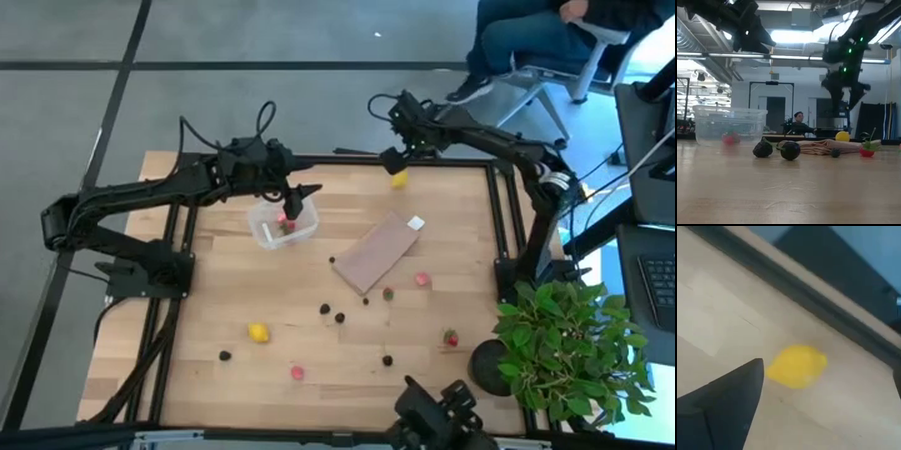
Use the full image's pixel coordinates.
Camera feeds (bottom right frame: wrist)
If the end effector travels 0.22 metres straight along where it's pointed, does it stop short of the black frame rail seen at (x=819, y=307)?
No.
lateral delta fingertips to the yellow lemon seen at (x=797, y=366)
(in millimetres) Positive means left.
27
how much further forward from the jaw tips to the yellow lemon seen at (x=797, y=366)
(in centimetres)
10.4
